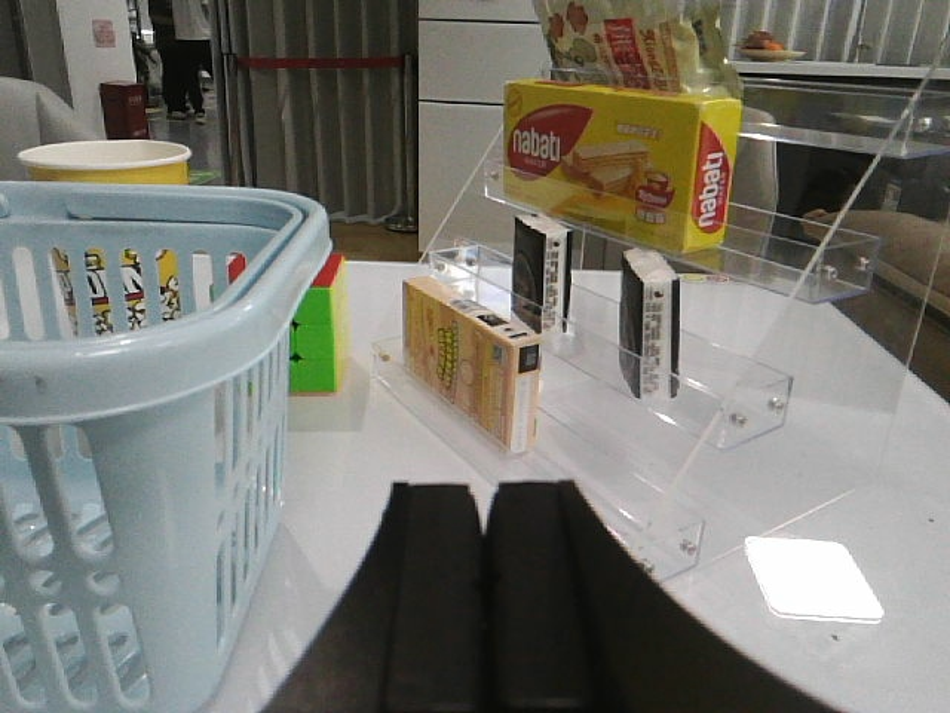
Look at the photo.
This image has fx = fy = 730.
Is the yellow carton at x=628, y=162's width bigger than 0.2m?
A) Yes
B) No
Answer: B)
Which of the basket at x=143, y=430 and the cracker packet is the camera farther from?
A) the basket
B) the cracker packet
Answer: B)
